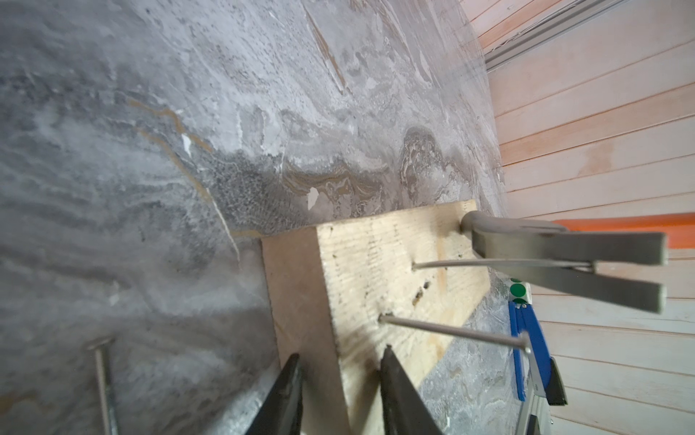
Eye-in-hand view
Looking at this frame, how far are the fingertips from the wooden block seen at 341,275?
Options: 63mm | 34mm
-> 34mm
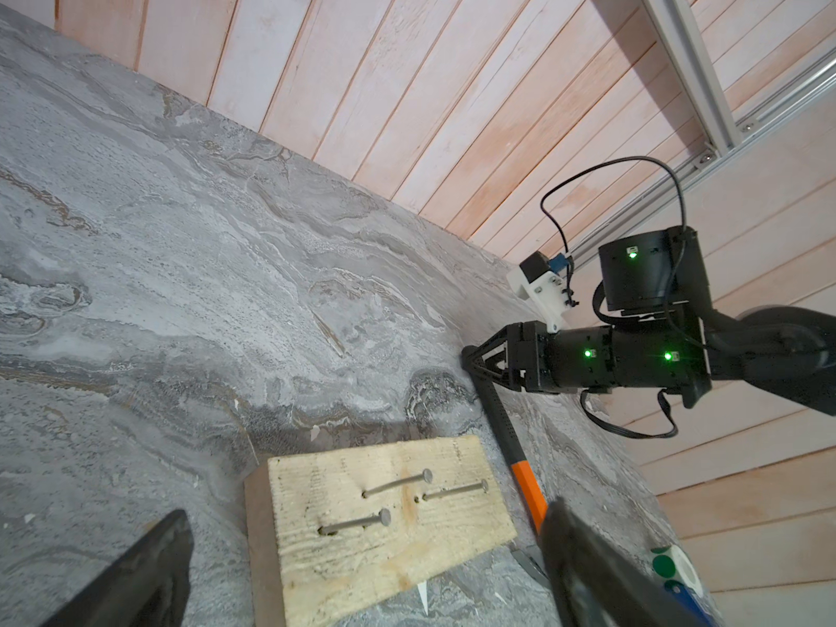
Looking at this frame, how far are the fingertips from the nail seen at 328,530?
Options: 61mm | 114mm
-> 114mm
